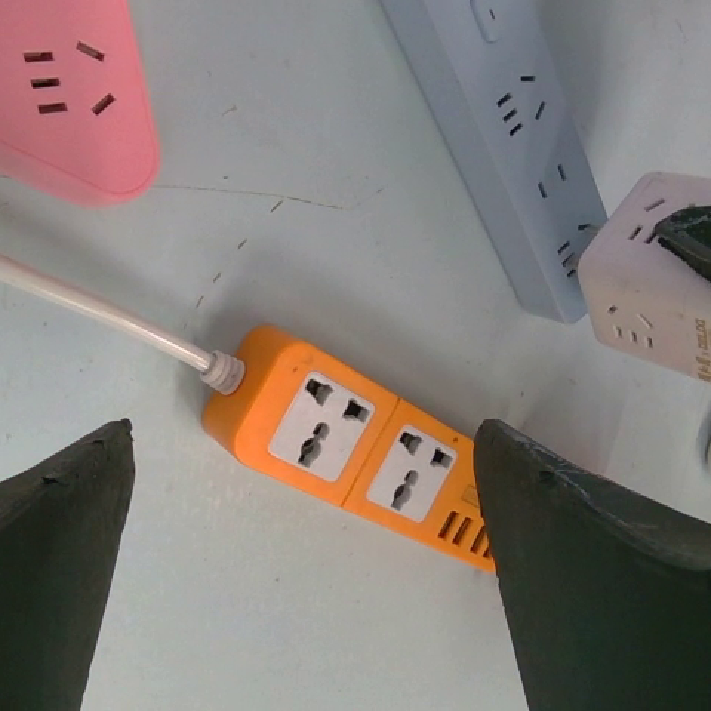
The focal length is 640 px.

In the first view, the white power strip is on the right.
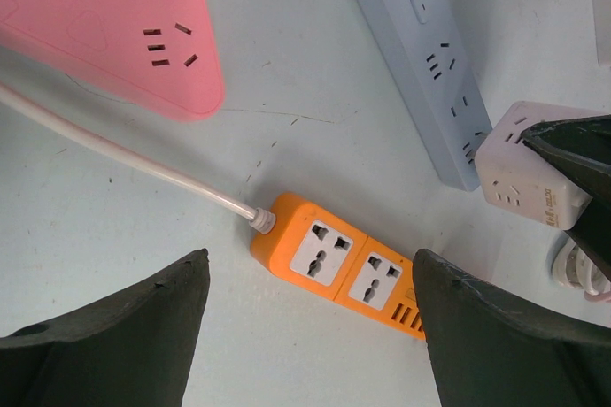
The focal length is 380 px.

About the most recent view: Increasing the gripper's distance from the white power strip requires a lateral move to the left.
